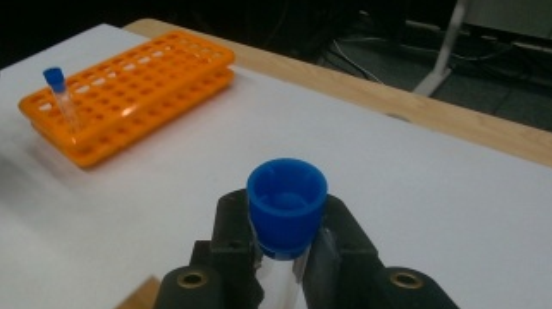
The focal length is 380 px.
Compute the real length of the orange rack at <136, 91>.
~9.7 inches
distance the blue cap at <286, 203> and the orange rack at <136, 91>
~15.0 inches
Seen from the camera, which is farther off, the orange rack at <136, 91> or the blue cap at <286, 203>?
The orange rack
